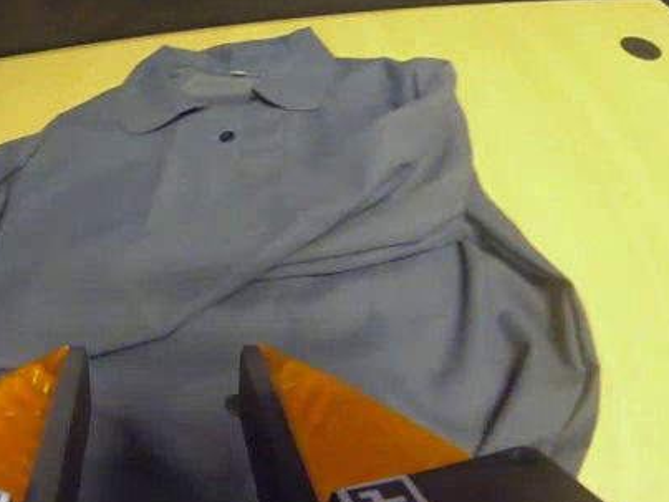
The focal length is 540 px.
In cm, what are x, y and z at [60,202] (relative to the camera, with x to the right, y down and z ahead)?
(-24.0, -4.2, 42.5)

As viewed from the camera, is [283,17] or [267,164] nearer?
[267,164]

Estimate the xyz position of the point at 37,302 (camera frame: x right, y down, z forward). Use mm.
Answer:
(-193, 47, 318)

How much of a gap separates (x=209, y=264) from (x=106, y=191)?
6.16 inches

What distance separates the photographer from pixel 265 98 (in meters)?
0.501

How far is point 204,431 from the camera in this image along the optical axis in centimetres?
27.6

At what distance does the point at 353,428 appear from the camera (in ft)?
0.398

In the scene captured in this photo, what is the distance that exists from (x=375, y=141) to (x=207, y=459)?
26.8 cm

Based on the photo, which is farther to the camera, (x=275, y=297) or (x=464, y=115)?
(x=464, y=115)

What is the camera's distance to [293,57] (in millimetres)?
526

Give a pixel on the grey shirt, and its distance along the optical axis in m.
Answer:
(234,232), 0.372 m

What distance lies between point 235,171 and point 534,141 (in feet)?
0.888

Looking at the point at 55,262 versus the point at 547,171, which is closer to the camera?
the point at 55,262

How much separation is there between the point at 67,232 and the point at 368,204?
24.5cm

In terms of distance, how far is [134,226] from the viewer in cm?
40.2

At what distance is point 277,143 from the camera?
466mm

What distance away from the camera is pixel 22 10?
1.553ft

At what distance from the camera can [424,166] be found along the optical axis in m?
0.394
